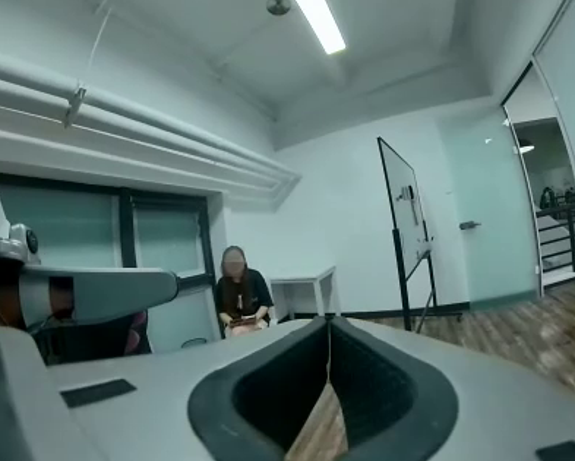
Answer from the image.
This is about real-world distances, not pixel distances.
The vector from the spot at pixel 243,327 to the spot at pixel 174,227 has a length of 1.31 m.
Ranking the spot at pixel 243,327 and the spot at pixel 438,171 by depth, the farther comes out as the spot at pixel 438,171.
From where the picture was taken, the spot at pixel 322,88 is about 2.90 m away.
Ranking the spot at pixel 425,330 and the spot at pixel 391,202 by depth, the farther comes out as the spot at pixel 425,330.
